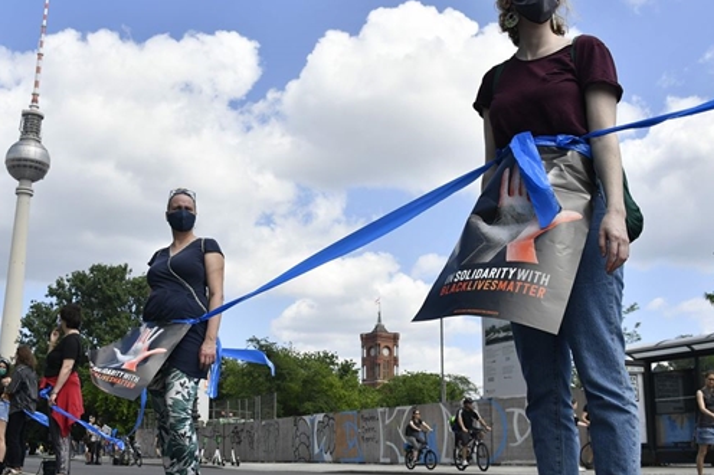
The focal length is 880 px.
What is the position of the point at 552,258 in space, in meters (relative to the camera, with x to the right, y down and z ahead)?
(0.60, 0.06, 2.71)

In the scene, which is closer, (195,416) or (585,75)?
(585,75)

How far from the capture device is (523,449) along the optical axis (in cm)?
2424

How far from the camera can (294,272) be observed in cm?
379

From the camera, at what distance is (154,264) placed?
18.0 feet

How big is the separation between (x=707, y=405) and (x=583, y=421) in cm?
414

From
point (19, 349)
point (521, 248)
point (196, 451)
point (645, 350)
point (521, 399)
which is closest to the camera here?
point (521, 248)

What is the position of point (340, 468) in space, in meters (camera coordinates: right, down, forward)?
(-0.48, 6.65, 25.33)

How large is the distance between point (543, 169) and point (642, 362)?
17.9m

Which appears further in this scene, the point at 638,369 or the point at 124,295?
the point at 124,295

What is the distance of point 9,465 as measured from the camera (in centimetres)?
1091

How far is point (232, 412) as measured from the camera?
149 feet

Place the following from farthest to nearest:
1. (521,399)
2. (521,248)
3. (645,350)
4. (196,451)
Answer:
(521,399) > (645,350) > (196,451) > (521,248)

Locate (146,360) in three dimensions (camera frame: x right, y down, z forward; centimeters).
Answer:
(-123, 72, 514)

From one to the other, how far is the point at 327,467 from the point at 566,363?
85.7 ft

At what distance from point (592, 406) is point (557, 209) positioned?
659mm

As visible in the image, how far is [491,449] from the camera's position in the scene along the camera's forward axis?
25298 mm

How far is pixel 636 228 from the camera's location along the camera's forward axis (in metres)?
2.97

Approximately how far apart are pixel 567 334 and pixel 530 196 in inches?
19.4

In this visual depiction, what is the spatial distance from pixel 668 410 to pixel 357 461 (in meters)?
17.0

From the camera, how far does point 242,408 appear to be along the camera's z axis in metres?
45.1

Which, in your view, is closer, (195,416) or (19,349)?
(195,416)

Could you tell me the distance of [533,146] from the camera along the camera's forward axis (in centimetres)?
295
